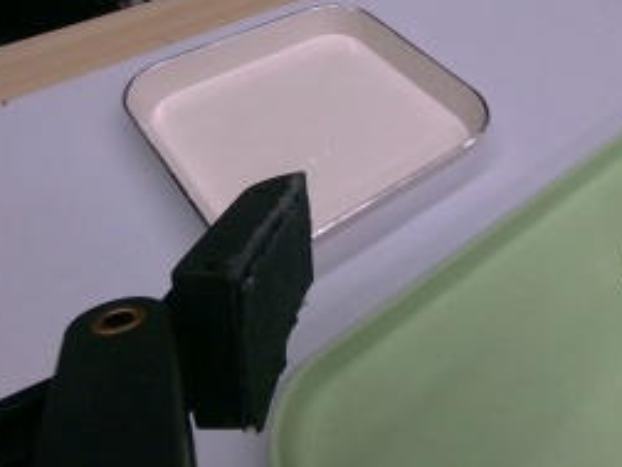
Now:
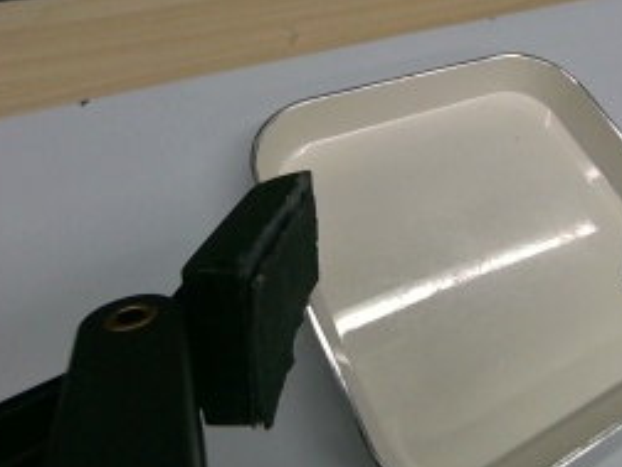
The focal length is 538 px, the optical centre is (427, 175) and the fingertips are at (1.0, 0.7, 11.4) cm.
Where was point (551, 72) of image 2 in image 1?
[356, 14]
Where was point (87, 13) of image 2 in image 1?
[4, 57]
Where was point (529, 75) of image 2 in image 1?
[338, 19]
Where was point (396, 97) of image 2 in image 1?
[232, 53]
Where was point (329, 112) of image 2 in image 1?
[177, 70]
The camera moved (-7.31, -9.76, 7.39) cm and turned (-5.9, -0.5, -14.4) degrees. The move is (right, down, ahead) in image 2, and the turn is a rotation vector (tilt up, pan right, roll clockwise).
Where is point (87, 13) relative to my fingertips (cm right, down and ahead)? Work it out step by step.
Same point in image 1: (4, 57)
Lens distortion: small
Corrected for the turn = (4, 57) rotated by (5.9, 0.5, 14.4) degrees = (46, -107)
Parallax in y = -107 - 13 = -120 px
Pixels from centre = -107 - 175 = -282 px
Depth = (focal length * move down - pixels from centre * move ahead) / parallax = (538 * (-9.76) - (-282) * 7.39) / (-120) = (-5250.88 - (-2083.98)) / (-120) = -3166.9 / (-120) = 26.4 cm
Right of the camera ~ -16.9 cm
Down from the camera ~ -8.1 cm
From the fingertips = (right, down, depth) - fingertips = (-16.9, -8.1, 26.4) - (1.0, 0.7, 11.4) = (-17.9, -8.8, 15.0) cm
Between the fingers? no
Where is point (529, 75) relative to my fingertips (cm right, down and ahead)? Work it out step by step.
Same point in image 1: (338, 19)
Lens distortion: small
Corrected for the turn = (338, 19) rotated by (5.9, 0.5, 14.4) degrees = (390, -60)
Parallax in x = 390 - 529 = -139 px
Pixels from centre = 390 - 427 = -37 px
Depth = (focal length * move right - pixels from centre * move ahead) / parallax = (538 * (-7.31) - (-37) * 7.39) / (-139) = (-3932.78 - (-273.43)) / (-139) = -3659.35 / (-139) = 26.3 cm
Right of the camera = (x - centre x) * depth / focal length = (529 - 427) * 26.3 / 538 = 5.0 cm
Down from the camera = (y - centre y) * depth / focal length = (75 - 175) * 26.3 / 538 = -4.9 cm
From the fingertips = (right, down, depth) - fingertips = (5.0, -4.9, 26.3) - (1.0, 0.7, 11.4) = (4.0, -5.6, 14.9) cm
Between the fingers? no
